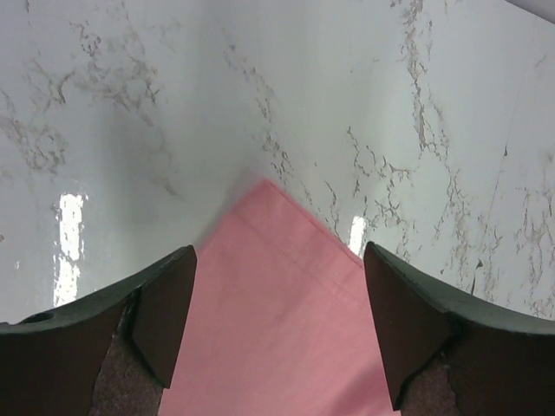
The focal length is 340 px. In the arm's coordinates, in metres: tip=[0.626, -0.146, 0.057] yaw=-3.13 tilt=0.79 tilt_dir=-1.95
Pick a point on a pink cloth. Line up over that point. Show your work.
Pink cloth: at (280, 342)
Spot straight below the gripper: (254, 234)
Error right in the picture ~ 0.016 m
Error up in the picture ~ -0.069 m
Picture right, in the arm's axes = (cos(yaw), sin(yaw)) = (cos(-3.13), sin(-3.13)) = (-1.000, -0.012)
Picture up, in the arm's axes = (-sin(yaw), cos(yaw)) = (0.012, -1.000)
Move = error right * picture right + error up * picture up = 0.016 * (-1.000, -0.012) + (-0.069) * (0.012, -1.000) = (-0.017, 0.069) m
Target = tip + move = (0.626, -0.146) + (-0.017, 0.069) = (0.609, -0.077) m
Distance to move = sqrt((-0.017)**2 + 0.069**2) = 0.071 m
Already lined up (within 0.02 m)? 0.071 >= 0.02, so no
